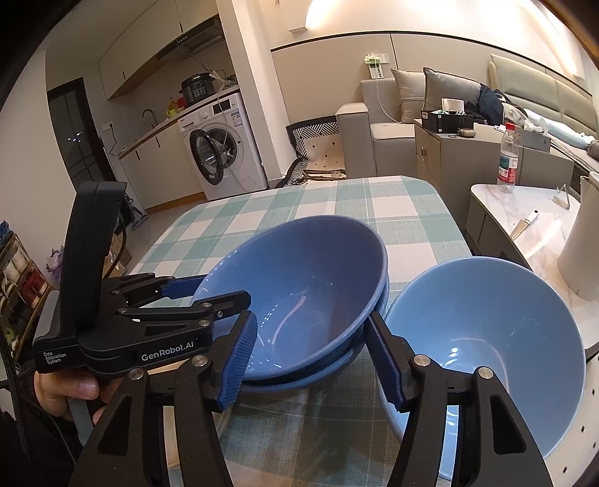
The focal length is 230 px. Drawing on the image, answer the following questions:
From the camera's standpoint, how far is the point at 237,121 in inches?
54.77

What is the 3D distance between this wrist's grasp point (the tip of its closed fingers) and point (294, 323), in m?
0.09

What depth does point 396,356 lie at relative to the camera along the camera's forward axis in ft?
0.26

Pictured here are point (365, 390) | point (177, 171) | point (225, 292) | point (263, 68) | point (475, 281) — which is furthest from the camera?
point (177, 171)

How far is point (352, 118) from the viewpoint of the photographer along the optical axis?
1093 millimetres

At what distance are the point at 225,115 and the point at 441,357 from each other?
1.81 m

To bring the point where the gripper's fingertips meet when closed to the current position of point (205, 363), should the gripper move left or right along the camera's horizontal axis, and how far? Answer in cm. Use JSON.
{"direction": "left", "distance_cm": 3.9}

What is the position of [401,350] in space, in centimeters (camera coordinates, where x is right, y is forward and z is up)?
(3.7, 8.2, -3.7)

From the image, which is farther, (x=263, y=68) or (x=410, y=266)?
(x=263, y=68)

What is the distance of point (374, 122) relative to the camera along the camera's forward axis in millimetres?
1594

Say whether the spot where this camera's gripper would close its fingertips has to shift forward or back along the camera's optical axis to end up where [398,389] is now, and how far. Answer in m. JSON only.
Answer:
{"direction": "back", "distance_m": 0.064}

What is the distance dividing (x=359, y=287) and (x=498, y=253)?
0.51 meters

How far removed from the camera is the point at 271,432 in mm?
164

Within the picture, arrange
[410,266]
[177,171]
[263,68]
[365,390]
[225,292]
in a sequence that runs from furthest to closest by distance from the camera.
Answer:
[177,171], [263,68], [410,266], [225,292], [365,390]

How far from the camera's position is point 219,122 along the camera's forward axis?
1.40 m

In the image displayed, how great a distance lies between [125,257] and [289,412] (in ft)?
6.53

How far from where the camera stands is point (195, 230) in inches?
20.08

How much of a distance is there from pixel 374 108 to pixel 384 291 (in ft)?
6.26

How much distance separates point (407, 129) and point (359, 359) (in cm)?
150.5

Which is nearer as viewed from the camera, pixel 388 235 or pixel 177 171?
pixel 388 235

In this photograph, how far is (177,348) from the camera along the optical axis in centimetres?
10.6

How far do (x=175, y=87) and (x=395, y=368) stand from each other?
2.85 metres

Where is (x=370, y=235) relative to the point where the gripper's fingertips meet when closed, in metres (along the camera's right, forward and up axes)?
(0.046, 0.046, 0.055)

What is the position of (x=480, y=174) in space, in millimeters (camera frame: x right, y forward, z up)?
(594, 597, 298)

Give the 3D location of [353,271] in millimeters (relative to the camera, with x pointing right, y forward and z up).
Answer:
(37, 196, -10)

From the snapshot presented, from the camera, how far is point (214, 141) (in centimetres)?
135.9

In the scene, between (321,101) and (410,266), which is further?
(321,101)
